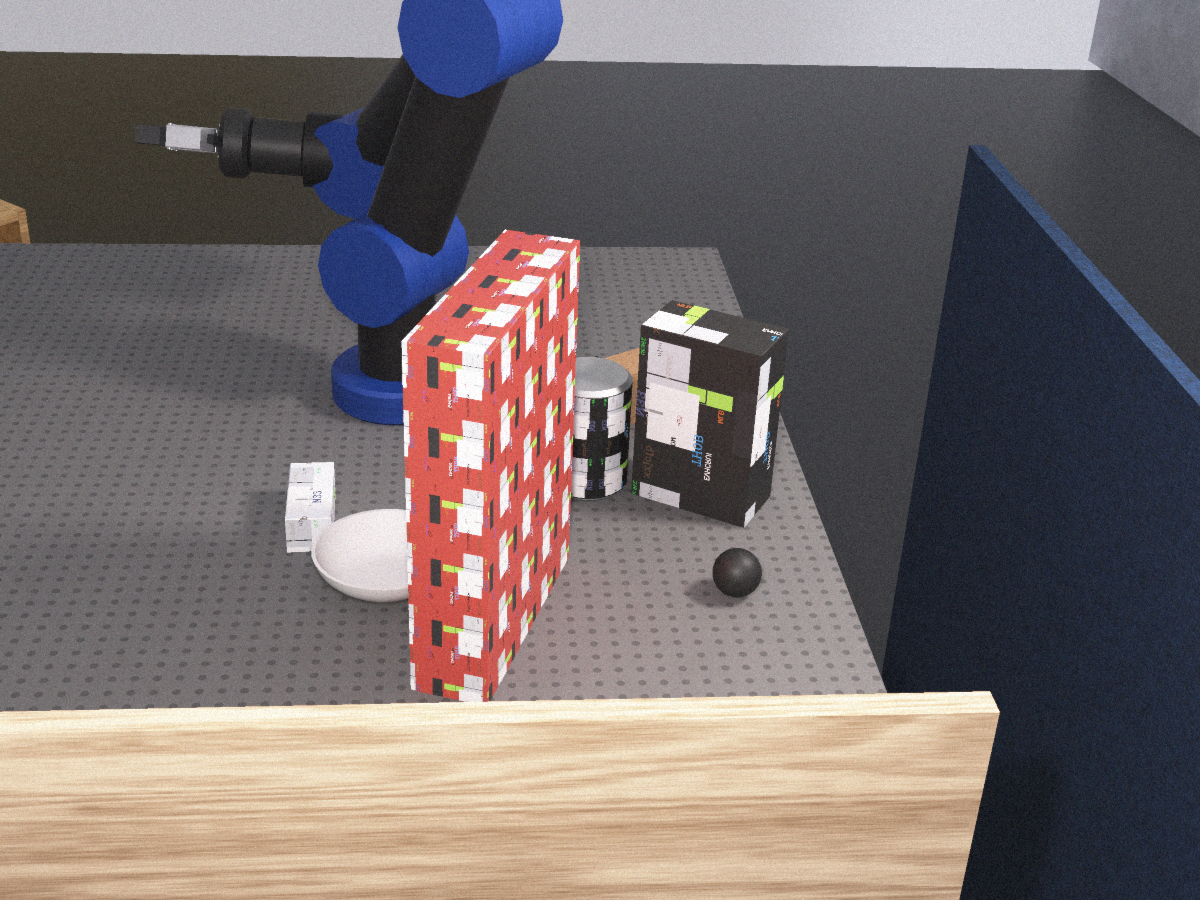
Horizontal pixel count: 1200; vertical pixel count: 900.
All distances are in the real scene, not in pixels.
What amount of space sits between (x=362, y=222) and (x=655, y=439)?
0.33 meters

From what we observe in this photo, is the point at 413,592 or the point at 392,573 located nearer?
the point at 413,592

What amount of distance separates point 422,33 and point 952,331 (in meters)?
0.91

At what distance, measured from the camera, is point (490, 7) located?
1.22 meters

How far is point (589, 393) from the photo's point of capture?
4.275ft

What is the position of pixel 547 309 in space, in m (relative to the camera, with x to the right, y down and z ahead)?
(-0.037, -0.099, 1.083)

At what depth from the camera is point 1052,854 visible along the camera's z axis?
1.61 m

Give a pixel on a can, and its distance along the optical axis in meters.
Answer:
(600, 428), 1.318 meters

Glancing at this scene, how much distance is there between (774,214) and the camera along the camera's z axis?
4475mm

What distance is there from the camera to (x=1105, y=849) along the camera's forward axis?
4.838 ft

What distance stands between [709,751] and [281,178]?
3.91 meters

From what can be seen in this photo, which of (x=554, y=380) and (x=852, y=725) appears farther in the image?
(x=554, y=380)

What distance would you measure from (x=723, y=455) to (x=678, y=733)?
424 millimetres

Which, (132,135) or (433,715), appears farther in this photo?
(132,135)

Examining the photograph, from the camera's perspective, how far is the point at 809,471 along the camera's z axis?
3.19m

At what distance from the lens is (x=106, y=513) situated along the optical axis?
131.0cm

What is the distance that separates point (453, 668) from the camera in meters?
1.10

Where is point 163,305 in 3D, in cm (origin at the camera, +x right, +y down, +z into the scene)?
(-47.7, -15.8, 167.6)
